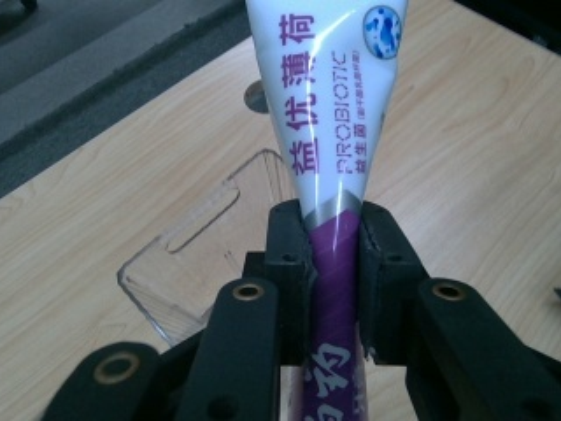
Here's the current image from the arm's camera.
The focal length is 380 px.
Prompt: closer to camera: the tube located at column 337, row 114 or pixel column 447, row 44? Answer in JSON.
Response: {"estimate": "tube located at column 337, row 114"}

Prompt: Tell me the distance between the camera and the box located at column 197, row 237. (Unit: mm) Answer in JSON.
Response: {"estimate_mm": 227}

